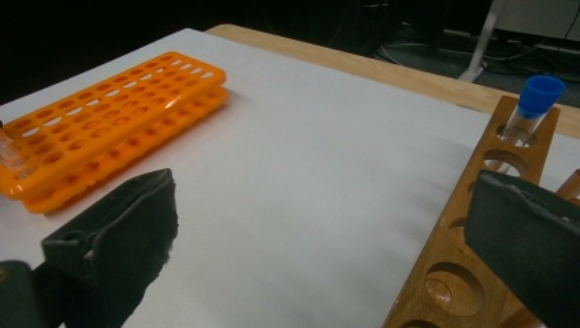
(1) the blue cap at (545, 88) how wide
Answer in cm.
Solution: Approx. 1.5 cm
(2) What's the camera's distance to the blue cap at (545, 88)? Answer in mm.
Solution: Approx. 154 mm
